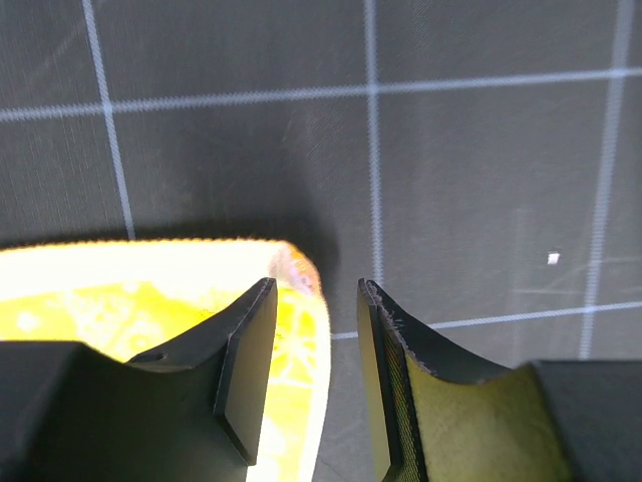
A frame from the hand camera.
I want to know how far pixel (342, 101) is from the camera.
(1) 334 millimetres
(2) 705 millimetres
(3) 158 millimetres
3
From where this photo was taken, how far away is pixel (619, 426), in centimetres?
3.1 centimetres
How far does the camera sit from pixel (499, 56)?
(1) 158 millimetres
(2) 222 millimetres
1
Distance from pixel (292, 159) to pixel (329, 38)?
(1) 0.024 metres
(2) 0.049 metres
2
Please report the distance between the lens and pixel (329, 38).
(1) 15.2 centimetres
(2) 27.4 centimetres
1
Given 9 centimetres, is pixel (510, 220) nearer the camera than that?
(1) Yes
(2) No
2
